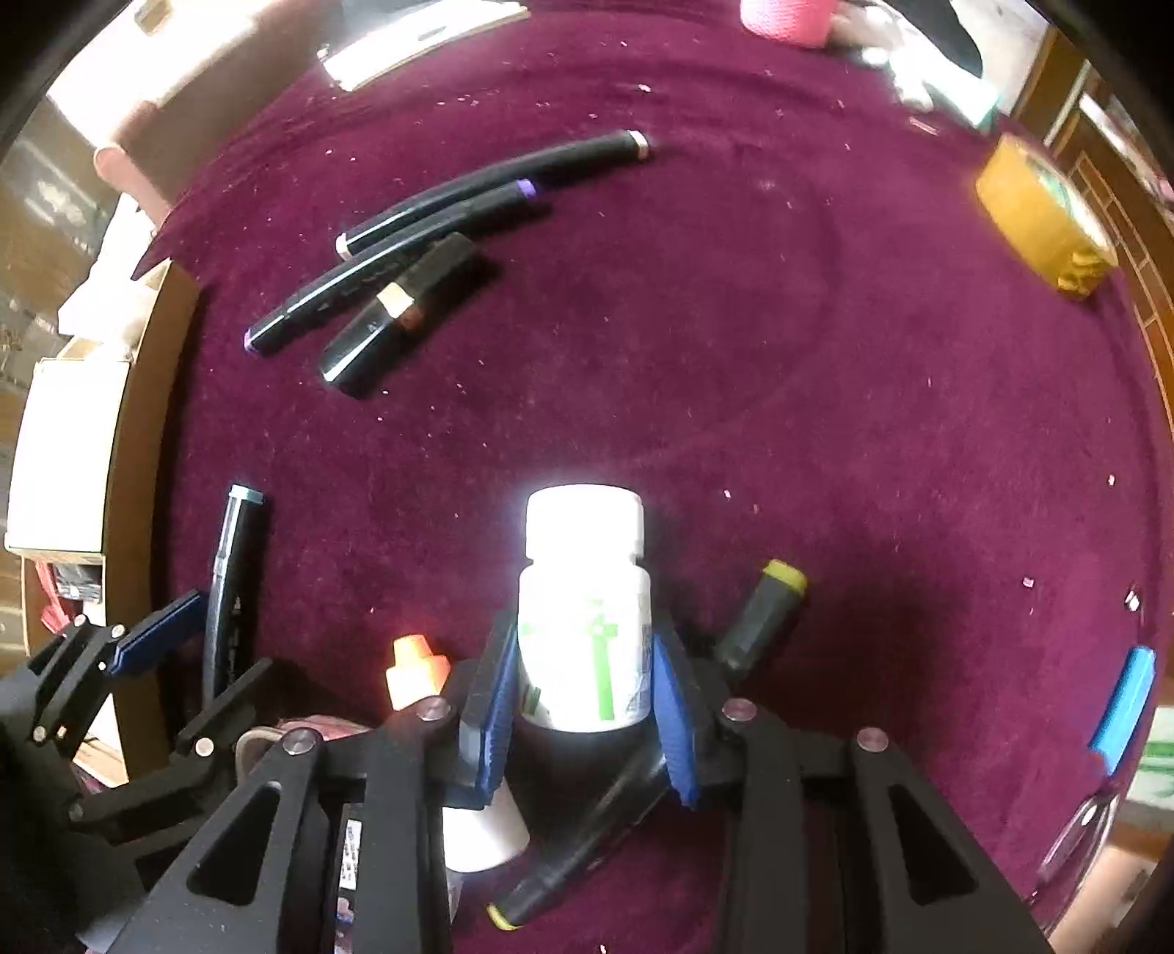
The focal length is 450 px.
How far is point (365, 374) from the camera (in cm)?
15.2
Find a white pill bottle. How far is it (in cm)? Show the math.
Position in the image: (585, 617)
Opposite edges: (584, 484), (584, 732)
Size in pixels = 732 − 484 = 248 px
Physical size ≈ 5.6 cm
Depth = focal length × physical size ÷ size in pixels = 450 × 5.6 ÷ 248 = 10.2 cm
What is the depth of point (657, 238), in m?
0.155
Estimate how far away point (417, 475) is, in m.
0.146
